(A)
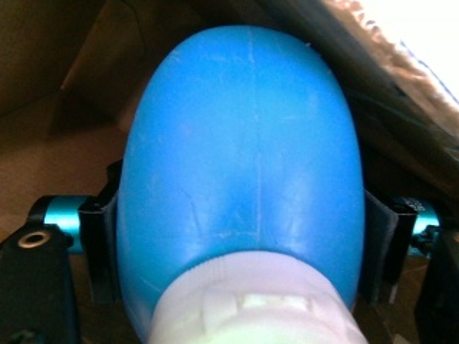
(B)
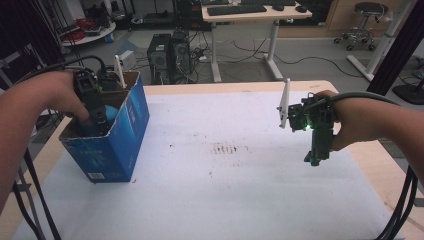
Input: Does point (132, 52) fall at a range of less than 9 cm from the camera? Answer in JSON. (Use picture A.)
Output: {"answer": false}
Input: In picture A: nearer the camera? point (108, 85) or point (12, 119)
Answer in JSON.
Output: {"answer": "point (12, 119)"}
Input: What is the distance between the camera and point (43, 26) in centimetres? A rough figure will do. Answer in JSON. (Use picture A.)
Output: {"answer_cm": 12}
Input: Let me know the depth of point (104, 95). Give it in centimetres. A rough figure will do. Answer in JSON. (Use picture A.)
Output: {"answer_cm": 20}
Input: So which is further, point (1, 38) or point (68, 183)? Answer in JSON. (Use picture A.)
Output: {"answer": "point (68, 183)"}
